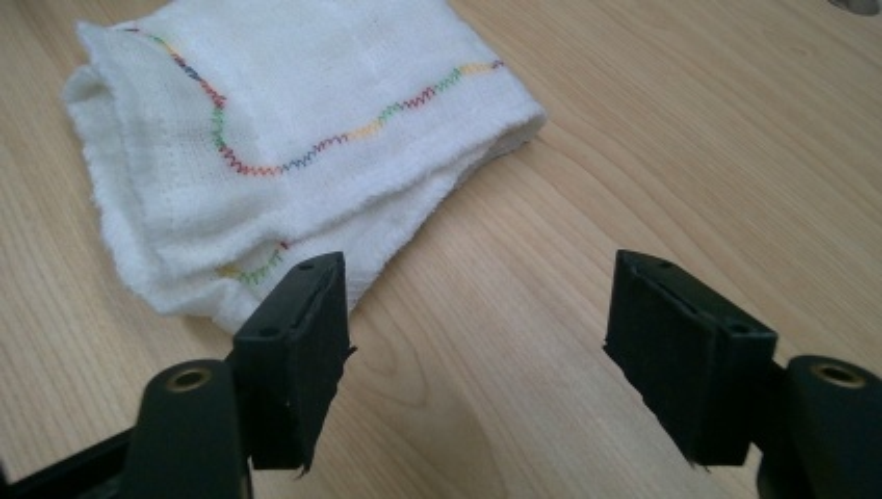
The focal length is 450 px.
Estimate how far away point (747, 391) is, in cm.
6.8
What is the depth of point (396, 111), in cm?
16.5
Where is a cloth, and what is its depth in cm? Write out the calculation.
Location: (286, 119)
Endpoints: (94, 185), (538, 105)
Apparent span = sqrt((538 - 94)^2 + (185 - 105)^2) = 451 px
True span ≈ 15.9 cm
Depth = focal length * true span / apparent span = 450 * 15.9 / 451 = 15.9 cm
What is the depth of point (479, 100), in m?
0.17
